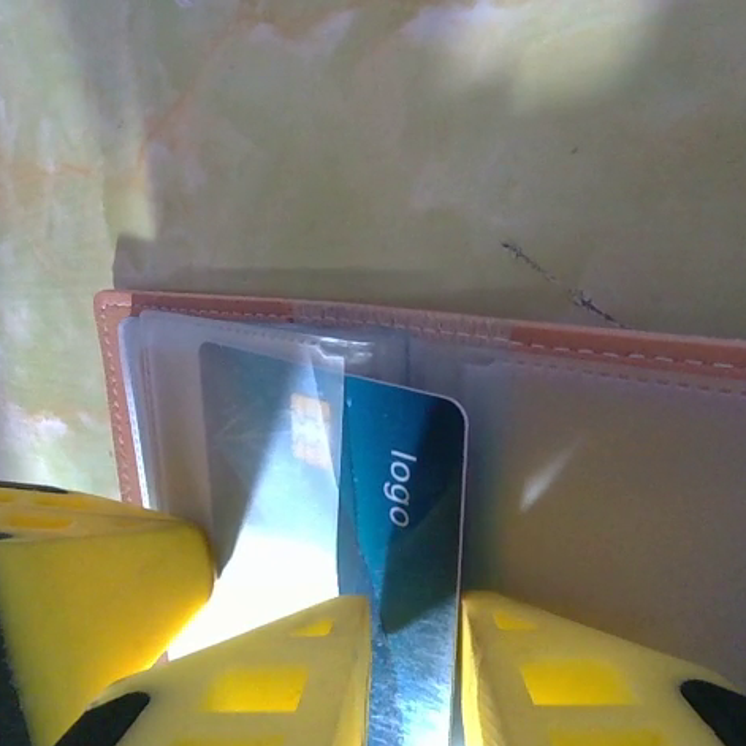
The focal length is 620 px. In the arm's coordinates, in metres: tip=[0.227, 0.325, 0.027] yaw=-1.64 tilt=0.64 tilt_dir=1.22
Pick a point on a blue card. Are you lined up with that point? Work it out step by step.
Blue card: at (403, 475)
Going straight down, the gripper lands at: (425, 612)
Offset right in the picture ≈ -0.003 m
Offset up in the picture ≈ 0.022 m
Picture right, in the arm's axes = (cos(yaw), sin(yaw)) = (cos(-1.64), sin(-1.64)) = (-0.069, -0.998)
Picture up, in the arm's axes = (-sin(yaw), cos(yaw)) = (0.998, -0.069)
Move = offset right × picture right + offset up × picture up = -0.003 × (-0.069, -0.998) + 0.022 × (0.998, -0.069) = (0.022, 0.001) m
Target = tip + move = (0.227, 0.325) + (0.022, 0.001) = (0.249, 0.326) m
Length of the move = √(0.022² + 0.001²) = 0.022 m
Lined up (within 0.02 m)? 0.022 ≥ 0.02, so no
